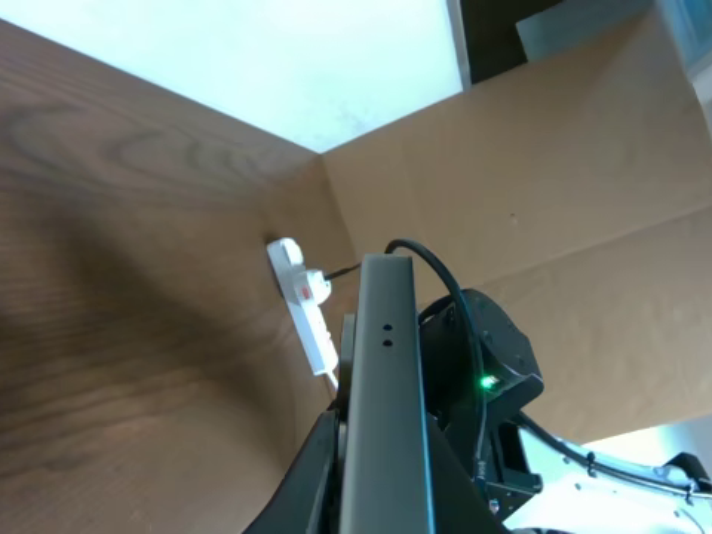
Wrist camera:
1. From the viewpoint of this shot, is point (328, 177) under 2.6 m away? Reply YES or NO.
YES.
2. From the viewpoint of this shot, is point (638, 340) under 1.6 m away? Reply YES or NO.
YES.
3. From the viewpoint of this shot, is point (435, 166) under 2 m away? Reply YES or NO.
YES.
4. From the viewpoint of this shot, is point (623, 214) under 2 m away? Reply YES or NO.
YES.
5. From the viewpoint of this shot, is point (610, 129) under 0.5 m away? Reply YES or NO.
NO.
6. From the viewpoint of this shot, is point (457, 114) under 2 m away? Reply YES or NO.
YES.
